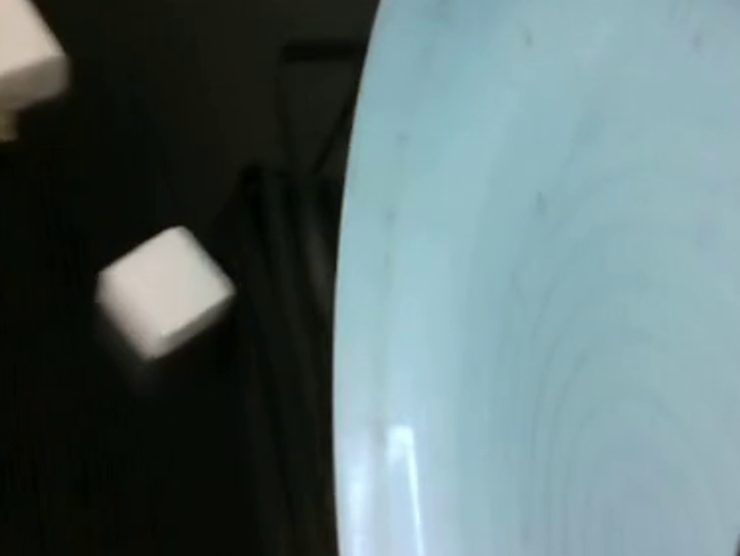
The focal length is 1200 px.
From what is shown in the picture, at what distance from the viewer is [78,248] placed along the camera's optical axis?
480 millimetres

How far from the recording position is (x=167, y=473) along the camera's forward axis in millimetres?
453

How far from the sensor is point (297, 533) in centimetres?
44.9

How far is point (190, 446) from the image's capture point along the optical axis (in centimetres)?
46.0

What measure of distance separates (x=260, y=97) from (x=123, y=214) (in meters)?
0.086

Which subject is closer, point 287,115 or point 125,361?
point 125,361

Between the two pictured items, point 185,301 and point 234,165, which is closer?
point 185,301

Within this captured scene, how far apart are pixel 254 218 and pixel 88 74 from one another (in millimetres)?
96

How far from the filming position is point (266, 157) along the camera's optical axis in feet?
1.720

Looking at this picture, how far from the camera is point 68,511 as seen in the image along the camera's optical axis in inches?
17.24

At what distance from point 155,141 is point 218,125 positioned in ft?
0.096

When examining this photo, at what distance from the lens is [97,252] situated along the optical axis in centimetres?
48.2

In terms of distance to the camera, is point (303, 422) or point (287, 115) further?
point (287, 115)

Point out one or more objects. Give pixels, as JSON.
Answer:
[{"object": "plate", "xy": [653, 272]}]

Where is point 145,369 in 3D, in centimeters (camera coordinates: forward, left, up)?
(46.7, 8.7, -3.5)

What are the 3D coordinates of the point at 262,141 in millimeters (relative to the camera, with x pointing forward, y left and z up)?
(527, 47, 60)

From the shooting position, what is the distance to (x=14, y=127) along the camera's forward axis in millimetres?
493

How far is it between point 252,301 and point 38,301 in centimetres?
8.1
